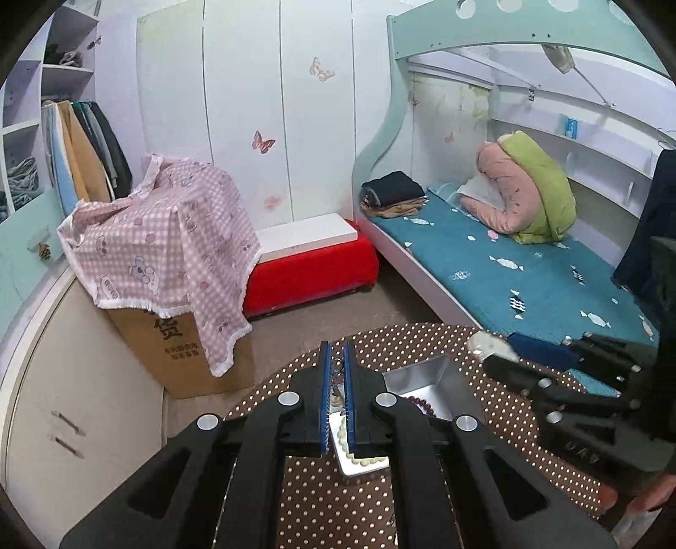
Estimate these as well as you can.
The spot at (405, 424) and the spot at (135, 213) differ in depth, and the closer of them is the spot at (405, 424).
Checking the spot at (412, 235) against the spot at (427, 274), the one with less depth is the spot at (427, 274).
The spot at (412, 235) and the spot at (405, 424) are 122.7 cm apart.
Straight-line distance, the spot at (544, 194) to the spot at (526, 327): 80.5 cm.
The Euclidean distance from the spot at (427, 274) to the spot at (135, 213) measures 108.5 cm.
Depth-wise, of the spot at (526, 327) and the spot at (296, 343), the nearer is the spot at (526, 327).
